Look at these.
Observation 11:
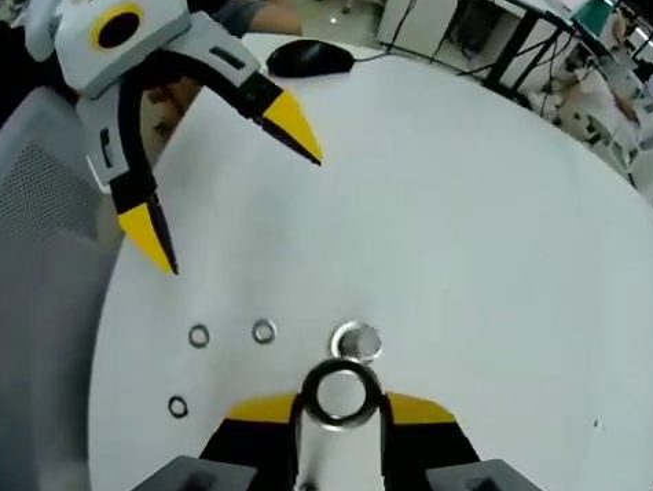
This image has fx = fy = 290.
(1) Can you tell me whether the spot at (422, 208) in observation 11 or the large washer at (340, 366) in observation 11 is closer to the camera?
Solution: large washer at (340, 366) in observation 11
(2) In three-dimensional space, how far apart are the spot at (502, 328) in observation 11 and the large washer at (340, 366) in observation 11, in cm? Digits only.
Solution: 19.9
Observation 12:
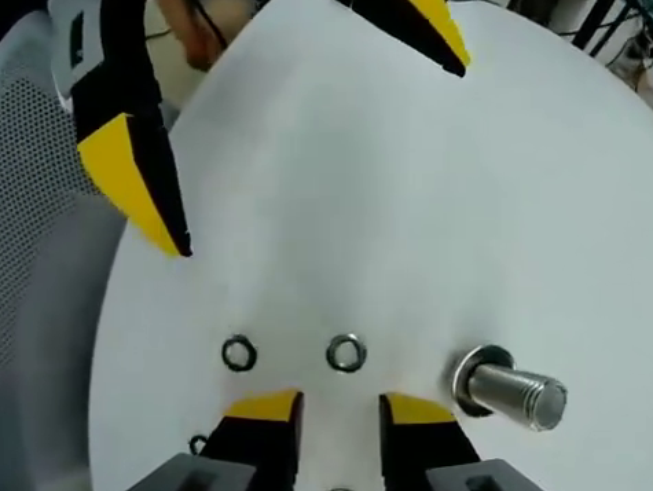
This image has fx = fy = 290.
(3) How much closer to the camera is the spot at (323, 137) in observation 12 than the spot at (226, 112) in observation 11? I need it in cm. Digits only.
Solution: 12.4
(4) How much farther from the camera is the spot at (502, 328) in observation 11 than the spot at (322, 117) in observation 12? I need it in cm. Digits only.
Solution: 6.5
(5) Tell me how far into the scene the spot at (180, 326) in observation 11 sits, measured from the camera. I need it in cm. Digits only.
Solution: 21.0
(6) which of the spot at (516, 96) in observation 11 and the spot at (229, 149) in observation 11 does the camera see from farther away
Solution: spot at (516, 96) in observation 11
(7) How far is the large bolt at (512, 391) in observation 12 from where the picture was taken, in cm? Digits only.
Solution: 7.7
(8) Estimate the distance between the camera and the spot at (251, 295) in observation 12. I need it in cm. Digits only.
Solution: 14.4
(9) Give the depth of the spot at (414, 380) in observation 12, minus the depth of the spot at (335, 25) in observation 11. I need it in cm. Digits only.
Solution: -153.1
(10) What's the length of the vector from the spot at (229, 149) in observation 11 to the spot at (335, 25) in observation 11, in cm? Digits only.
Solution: 204.0
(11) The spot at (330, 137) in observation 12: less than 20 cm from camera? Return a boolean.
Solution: True
